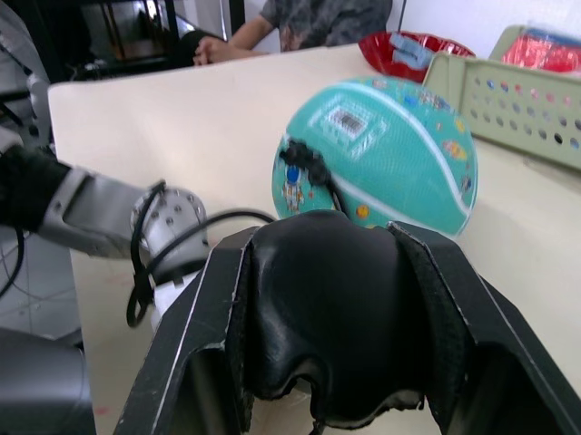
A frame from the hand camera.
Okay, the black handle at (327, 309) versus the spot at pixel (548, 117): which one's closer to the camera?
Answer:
black handle at (327, 309)
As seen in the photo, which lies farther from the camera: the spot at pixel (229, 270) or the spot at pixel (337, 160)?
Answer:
spot at pixel (337, 160)
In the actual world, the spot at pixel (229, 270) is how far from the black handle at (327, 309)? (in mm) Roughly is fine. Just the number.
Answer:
20
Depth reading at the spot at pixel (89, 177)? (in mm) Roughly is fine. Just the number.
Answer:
272
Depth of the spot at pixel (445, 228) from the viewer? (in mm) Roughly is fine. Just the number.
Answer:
278
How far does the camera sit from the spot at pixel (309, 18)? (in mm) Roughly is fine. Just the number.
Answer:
1125
